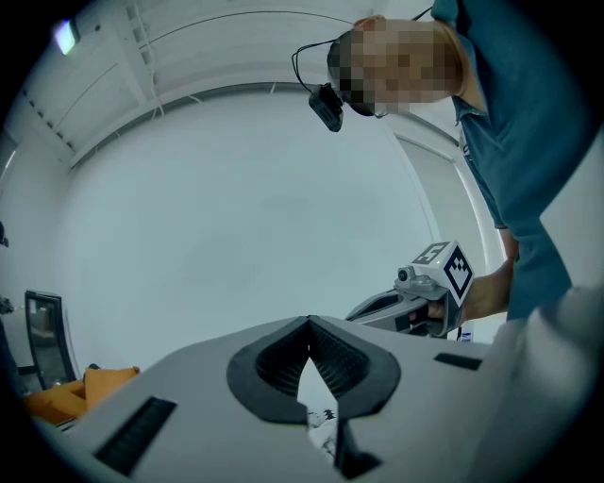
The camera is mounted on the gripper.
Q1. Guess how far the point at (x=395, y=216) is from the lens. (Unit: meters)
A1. 0.612 meters.

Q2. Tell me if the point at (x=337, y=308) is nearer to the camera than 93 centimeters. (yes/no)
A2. Yes.

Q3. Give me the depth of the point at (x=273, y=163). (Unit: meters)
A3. It's 0.606 meters away.

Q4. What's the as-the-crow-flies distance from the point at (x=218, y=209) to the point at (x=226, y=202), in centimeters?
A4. About 4.6 centimeters, straight-line.

